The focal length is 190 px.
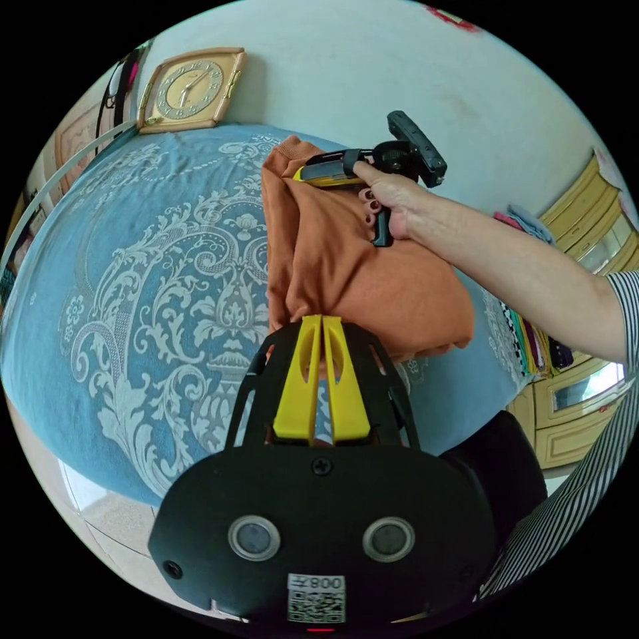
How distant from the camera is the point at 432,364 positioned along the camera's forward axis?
0.262 m

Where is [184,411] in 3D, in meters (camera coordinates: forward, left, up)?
(0.130, 0.124, -0.076)

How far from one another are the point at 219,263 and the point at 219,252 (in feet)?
0.064

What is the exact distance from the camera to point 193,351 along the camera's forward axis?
0.510 ft

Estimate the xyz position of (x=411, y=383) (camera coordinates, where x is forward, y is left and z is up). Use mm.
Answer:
(232, -122, -78)

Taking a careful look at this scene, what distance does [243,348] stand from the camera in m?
0.177

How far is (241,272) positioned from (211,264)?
4.0cm

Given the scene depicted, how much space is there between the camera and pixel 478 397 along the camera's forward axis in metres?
0.284

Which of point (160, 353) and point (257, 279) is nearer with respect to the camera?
point (160, 353)

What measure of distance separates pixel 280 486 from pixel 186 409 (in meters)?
0.145

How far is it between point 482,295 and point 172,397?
0.737 meters

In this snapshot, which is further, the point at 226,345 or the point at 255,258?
the point at 255,258

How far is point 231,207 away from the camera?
9.72 inches

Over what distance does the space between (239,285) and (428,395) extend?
29.4 centimetres

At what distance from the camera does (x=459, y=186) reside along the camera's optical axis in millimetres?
716

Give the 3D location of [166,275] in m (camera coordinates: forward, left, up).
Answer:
(0.170, 0.183, 0.060)

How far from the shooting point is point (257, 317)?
196 millimetres

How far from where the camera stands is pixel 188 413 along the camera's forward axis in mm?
131

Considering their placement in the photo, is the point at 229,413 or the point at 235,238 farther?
the point at 235,238

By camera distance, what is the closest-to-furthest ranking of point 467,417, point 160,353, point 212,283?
1. point 160,353
2. point 212,283
3. point 467,417

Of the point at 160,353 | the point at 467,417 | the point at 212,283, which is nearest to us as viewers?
the point at 160,353

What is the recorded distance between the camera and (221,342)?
0.171 meters

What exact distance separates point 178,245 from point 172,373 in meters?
0.165
